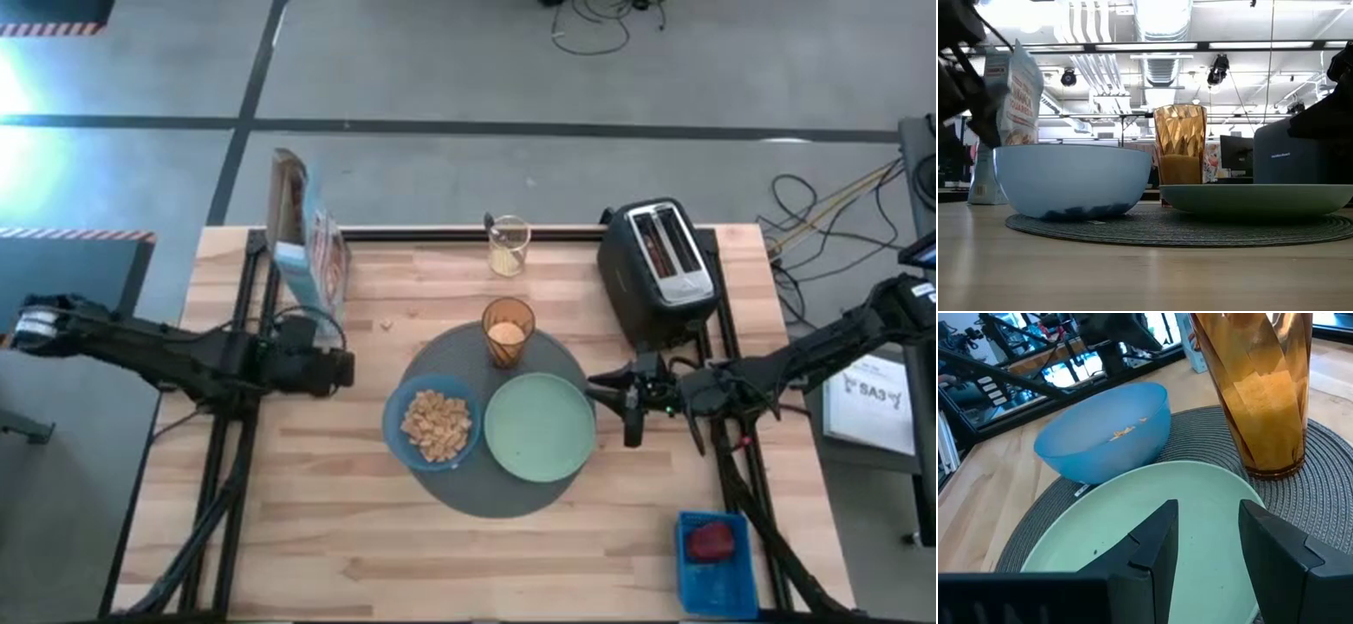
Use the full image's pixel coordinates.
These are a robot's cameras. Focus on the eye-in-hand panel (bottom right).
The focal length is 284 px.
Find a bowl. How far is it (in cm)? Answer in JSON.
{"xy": [1107, 429], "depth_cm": 41.4}
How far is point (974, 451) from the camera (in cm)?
57.8
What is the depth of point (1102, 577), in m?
0.04
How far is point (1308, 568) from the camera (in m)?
0.06
